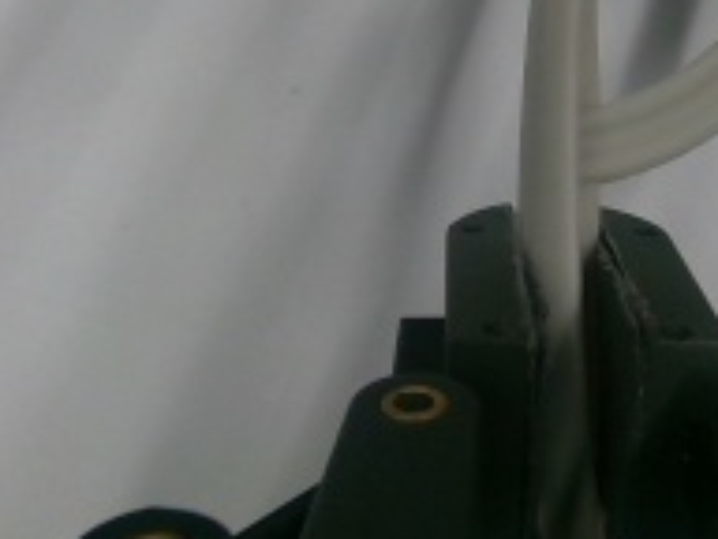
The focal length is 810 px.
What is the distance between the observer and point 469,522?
2.33 inches

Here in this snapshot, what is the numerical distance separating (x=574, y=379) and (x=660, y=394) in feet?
0.05

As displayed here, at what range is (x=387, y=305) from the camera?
15.7 centimetres

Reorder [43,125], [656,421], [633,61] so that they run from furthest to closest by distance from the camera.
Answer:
[43,125] > [633,61] > [656,421]

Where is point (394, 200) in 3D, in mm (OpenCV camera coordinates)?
(8, -14, 163)

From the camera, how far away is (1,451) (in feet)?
0.54

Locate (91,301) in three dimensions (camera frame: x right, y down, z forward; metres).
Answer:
(-0.052, 0.006, 0.171)

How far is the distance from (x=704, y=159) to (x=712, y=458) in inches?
3.87

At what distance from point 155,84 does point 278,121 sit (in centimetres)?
3.1

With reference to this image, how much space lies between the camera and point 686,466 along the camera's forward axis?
7.3cm

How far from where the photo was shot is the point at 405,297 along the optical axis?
156 mm

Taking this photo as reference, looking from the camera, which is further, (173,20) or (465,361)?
(173,20)

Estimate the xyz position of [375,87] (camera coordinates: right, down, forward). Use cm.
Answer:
(0.4, -3.9, 17.3)

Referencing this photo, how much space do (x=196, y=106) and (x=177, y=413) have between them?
0.07m

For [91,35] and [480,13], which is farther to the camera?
[91,35]

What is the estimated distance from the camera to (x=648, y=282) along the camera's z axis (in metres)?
0.08

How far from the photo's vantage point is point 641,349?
2.90 inches

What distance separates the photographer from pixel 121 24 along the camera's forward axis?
192 millimetres

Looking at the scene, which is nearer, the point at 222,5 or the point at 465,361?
the point at 465,361

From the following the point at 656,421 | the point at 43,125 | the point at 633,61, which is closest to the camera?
the point at 656,421

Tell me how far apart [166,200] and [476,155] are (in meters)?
0.07

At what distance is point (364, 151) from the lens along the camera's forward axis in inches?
6.62
